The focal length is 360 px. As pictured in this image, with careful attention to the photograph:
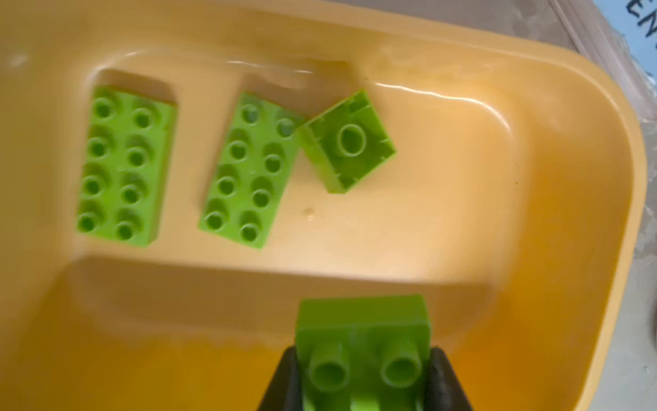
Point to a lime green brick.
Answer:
(361, 322)

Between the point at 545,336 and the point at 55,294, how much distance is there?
8.74 inches

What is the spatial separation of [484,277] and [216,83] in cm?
16.5

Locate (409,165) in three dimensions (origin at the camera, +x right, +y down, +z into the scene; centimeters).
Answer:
(4.2, -1.9, 17.7)

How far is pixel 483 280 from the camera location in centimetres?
19.2

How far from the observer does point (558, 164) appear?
0.15 meters

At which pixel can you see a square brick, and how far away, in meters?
[348,139], 0.155 meters

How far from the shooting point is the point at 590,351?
0.446ft

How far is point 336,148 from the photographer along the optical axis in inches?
6.06

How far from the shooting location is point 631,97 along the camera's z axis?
150 millimetres

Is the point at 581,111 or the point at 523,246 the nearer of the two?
the point at 581,111

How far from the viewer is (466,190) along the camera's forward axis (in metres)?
0.18

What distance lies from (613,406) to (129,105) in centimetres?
31.7

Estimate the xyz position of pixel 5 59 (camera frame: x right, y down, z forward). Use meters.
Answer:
(-0.109, -0.047, 0.133)

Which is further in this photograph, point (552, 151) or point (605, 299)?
point (552, 151)

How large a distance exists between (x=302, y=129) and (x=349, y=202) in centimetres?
4.7

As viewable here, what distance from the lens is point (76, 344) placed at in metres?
0.18

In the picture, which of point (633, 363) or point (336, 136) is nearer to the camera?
point (336, 136)

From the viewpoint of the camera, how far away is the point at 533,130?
0.530 feet
